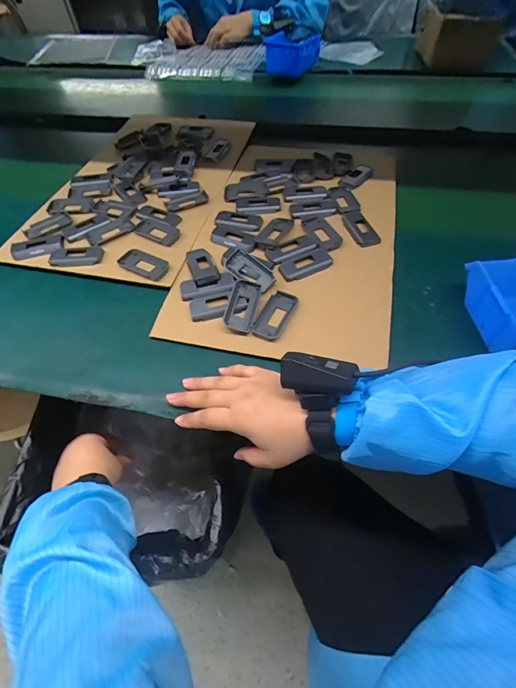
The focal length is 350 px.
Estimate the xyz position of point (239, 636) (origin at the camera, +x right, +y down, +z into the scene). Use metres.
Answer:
(-0.043, 0.691, 0.834)

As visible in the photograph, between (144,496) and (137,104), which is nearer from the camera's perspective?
(144,496)

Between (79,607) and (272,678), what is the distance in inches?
31.00

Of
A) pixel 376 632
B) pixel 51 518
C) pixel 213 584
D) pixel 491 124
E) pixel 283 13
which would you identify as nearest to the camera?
pixel 51 518

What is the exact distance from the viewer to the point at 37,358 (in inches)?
17.85

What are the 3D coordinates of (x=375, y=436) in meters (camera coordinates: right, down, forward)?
(0.101, 0.079, 0.303)

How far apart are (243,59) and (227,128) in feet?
1.498

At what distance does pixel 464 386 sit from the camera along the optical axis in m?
0.293

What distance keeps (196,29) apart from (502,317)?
150.1 cm

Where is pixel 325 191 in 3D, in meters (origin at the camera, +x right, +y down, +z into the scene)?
(0.115, -0.262, 0.605)

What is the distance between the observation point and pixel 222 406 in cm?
37.5

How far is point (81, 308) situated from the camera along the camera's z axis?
49.7 centimetres

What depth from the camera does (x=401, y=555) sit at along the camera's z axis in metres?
0.413

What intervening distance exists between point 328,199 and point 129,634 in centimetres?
60.2

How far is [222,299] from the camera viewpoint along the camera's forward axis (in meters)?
0.471

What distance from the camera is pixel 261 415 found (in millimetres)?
351

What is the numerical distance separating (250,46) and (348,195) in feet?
2.876

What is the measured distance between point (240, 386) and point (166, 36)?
1340 millimetres

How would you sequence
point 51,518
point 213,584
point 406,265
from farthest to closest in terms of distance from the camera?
point 213,584
point 406,265
point 51,518

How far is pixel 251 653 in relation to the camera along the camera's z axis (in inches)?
32.15

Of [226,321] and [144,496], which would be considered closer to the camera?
[226,321]

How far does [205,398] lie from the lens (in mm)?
386

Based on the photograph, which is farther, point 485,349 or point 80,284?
point 80,284
